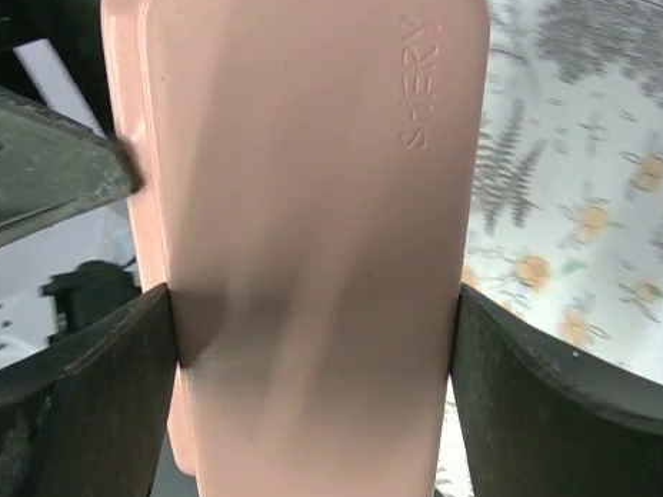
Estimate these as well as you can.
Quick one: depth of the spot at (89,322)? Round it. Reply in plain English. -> From the viewpoint of this photo, the spot at (89,322) is 0.47 m away.
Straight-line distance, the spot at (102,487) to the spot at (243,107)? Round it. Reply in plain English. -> Measured point to point, the spot at (102,487) and the spot at (243,107) are 0.07 m apart.
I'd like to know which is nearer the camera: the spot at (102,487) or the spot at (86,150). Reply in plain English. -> Of the spot at (102,487) and the spot at (86,150), the one in front from the camera's view is the spot at (102,487).
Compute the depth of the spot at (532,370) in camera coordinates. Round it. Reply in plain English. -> From the lens, the spot at (532,370) is about 0.09 m away.
